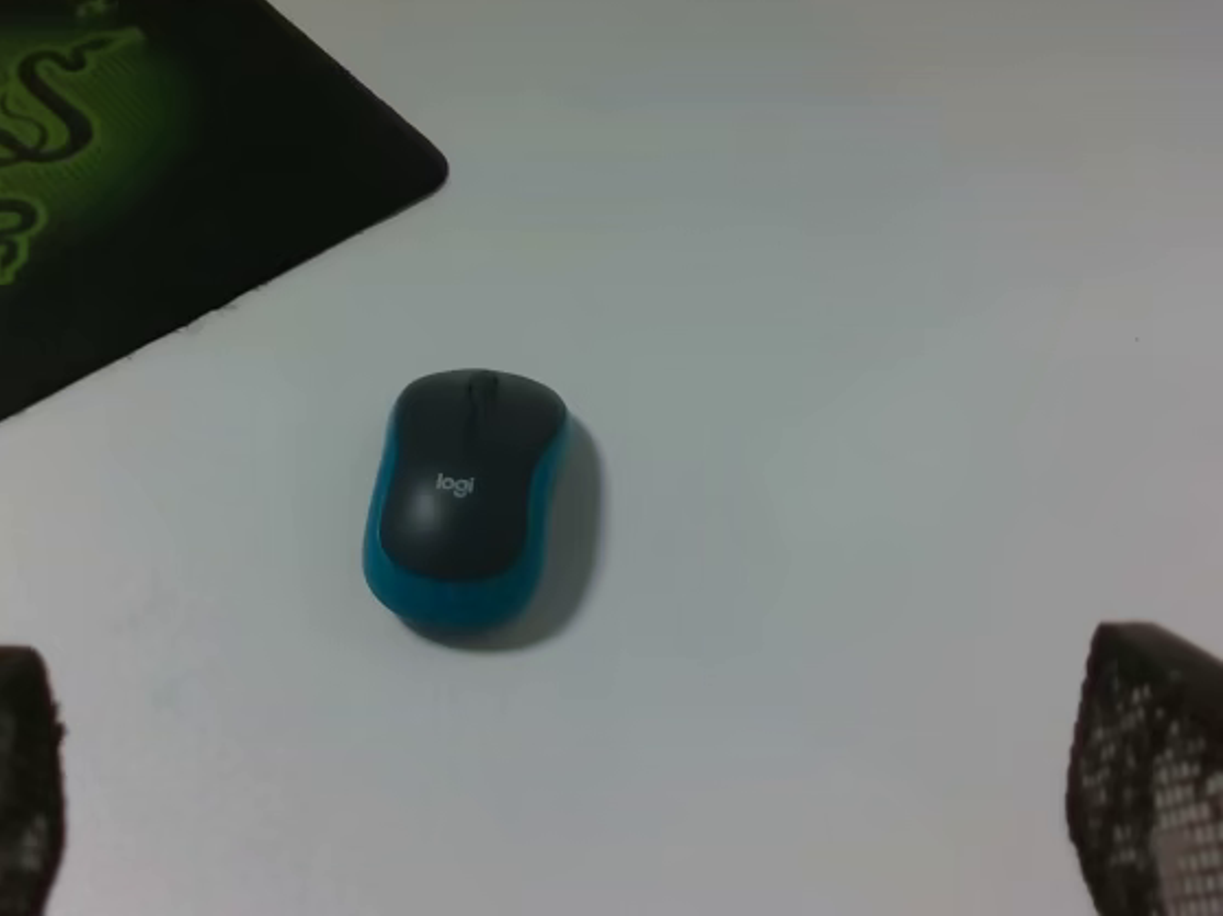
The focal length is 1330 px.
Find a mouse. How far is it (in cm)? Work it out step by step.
Pixel: (463, 505)
Edge pixels: (375, 488), (548, 518)
Size in pixels = √((548 − 375)² + (518 − 488)²) = 176 px
Real size ≈ 5.2 cm
Depth = focal length × real size / size in pixels = 1330 × 5.2 / 176 = 39.3 cm
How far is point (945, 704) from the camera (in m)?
0.391
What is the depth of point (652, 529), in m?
0.427
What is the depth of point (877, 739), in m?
0.383
